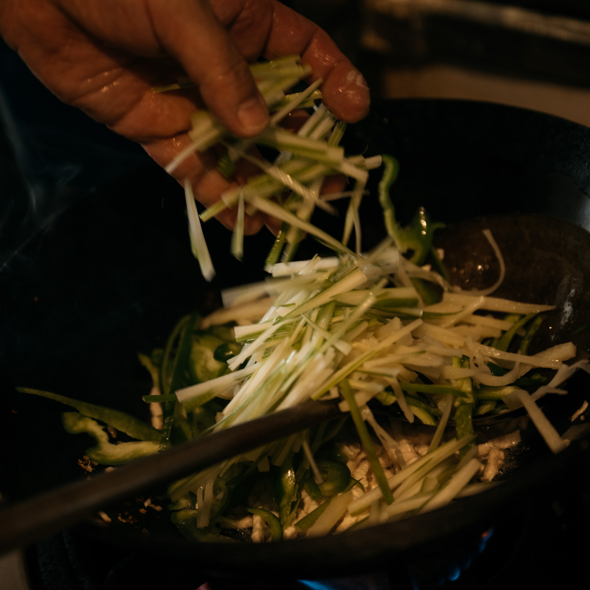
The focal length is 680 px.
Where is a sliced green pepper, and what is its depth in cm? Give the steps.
Position in the image: (104, 415)
Opposite edges: (17, 387), (160, 436)
Apparent size = √((160 − 17)² + (436 − 387)²) = 151 px
Actual size ≈ 7.0 cm
Depth = focal length × actual size / apparent size = 680 × 7.0 / 151 = 31.5 cm
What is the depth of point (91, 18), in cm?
28.3
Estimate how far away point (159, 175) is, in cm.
34.5
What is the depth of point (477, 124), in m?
0.35
